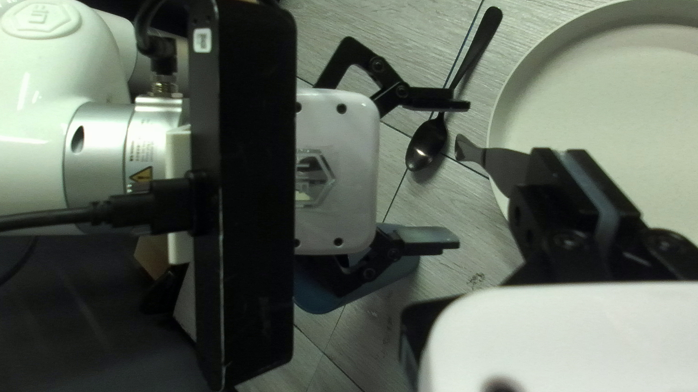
the spoon at column 427, row 144 depth from viewpoint: 20.7 in.
point column 609, row 252 range from camera: 4.6 in.
point column 224, row 301 depth estimate: 7.8 in.
3D distance between point column 224, row 301 and point column 265, row 185: 2.0 in.
deeper of point column 265, row 185 and point column 38, row 390: Point column 38, row 390.
point column 145, row 323 depth estimate: 32.8 in.
point column 18, row 245 distance from lens: 34.4 in.
